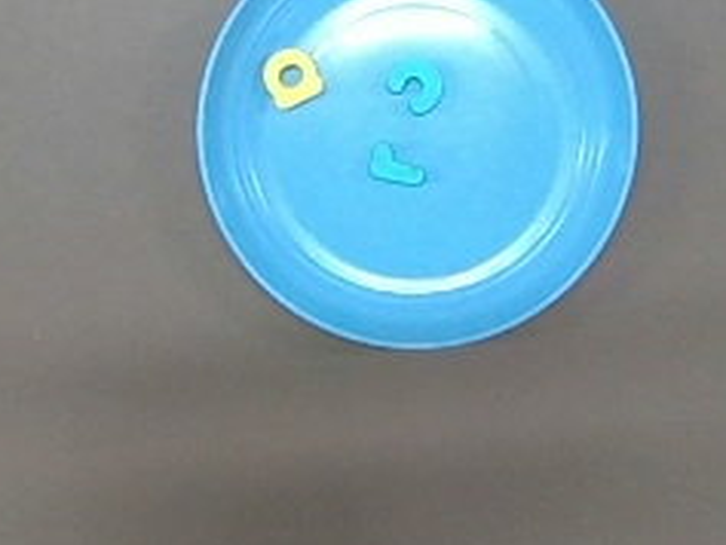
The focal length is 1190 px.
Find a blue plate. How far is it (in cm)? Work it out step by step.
Pixel: (421, 127)
Edges: (200, 130), (635, 130)
Size in the image = 635 - 200 = 435 px
Real size ~ 19.5 cm
Distance = focal length * real size / size in the image = 1190 * 19.5 / 435 = 53.3 cm
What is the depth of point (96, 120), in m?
0.563
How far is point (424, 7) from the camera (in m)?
0.542
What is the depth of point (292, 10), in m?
0.540
